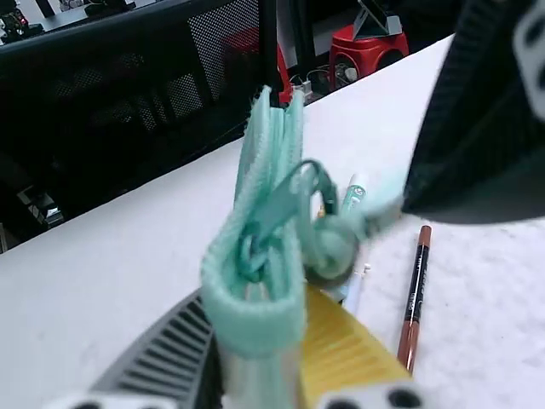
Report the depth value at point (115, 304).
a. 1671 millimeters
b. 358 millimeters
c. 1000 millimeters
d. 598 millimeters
b
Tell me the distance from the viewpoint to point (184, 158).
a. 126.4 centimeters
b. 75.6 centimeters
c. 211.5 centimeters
b
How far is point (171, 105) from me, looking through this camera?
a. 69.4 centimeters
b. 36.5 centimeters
a
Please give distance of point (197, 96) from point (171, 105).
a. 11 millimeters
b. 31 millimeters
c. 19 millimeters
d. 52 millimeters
d
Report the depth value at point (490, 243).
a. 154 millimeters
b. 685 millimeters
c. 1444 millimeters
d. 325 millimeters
d
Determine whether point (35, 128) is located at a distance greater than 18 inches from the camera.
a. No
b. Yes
b
